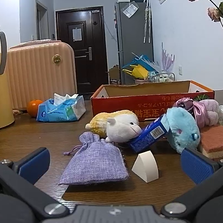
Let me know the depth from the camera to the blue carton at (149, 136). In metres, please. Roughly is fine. I'd estimate 0.34 metres.
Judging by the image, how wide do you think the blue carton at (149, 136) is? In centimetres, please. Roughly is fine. Close to 3 centimetres.
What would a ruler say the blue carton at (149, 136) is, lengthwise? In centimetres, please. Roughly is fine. Roughly 8 centimetres at its longest.
